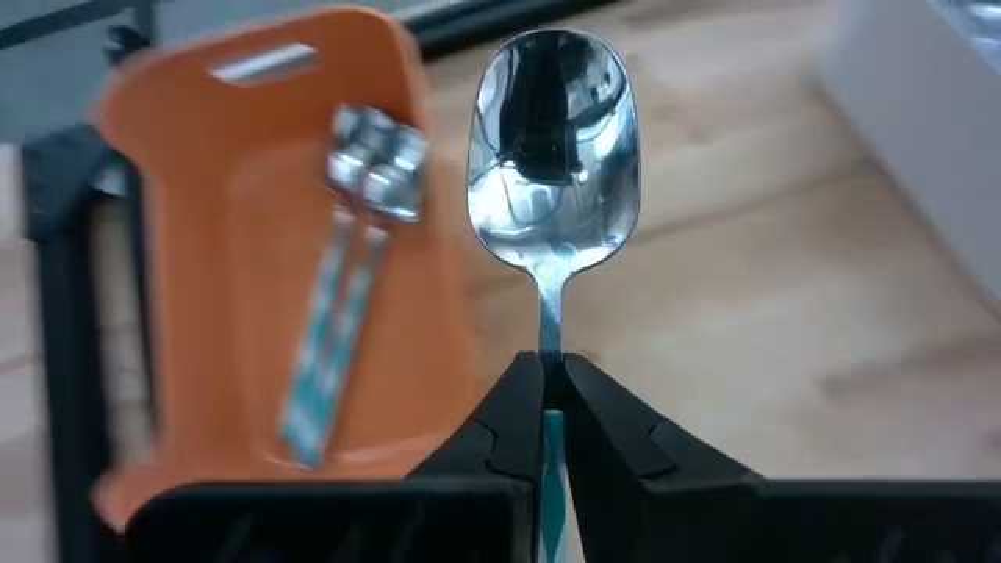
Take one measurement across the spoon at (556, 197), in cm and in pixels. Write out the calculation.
True span ~ 3.6 cm
Opposite edges: (468, 197), (638, 197)
Span in the image = 638 - 468 = 170 px
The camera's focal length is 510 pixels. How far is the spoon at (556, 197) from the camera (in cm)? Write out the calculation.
Distance from the camera = focal length * true span / span in the image = 510 * 3.6 / 170 = 10.8 cm
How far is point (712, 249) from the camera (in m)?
0.259
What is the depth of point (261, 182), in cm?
28.6
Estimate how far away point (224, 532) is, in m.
0.035
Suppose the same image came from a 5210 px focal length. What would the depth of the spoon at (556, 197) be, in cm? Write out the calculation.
Distance from the camera = focal length * true span / span in the image = 5210 * 3.6 / 170 = 110.3 cm
